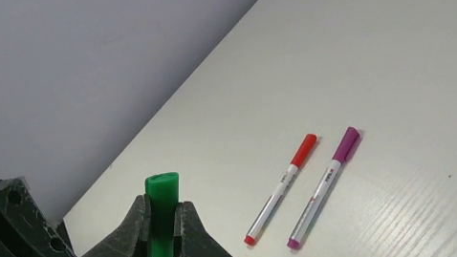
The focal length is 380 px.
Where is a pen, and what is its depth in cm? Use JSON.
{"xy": [351, 136], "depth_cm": 38.2}
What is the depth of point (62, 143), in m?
0.714
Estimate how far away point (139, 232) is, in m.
0.101
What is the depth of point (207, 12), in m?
0.744
